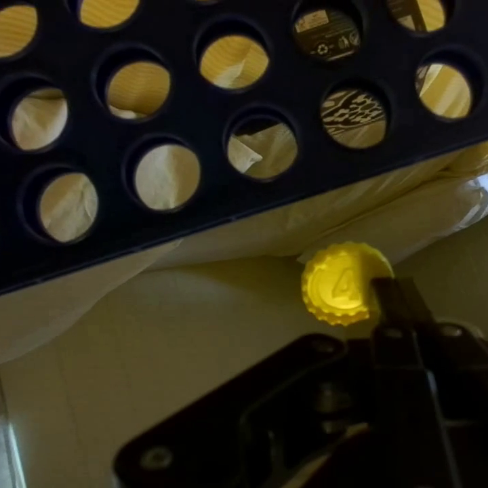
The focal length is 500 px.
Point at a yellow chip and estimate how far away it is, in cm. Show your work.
Pixel: (339, 285)
Edge pixels: (328, 324), (360, 243)
Apparent span = √((360 - 328)² + (324 - 243)²) = 87 px
Physical span ≈ 3.1 cm
Distance = focal length · physical span / apparent span = 500 · 3.1 / 87 = 17.8 cm
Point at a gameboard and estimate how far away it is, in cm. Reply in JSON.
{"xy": [200, 118], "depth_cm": 17.0}
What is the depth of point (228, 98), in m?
0.171
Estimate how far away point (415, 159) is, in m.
0.179
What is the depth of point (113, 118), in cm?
16.8
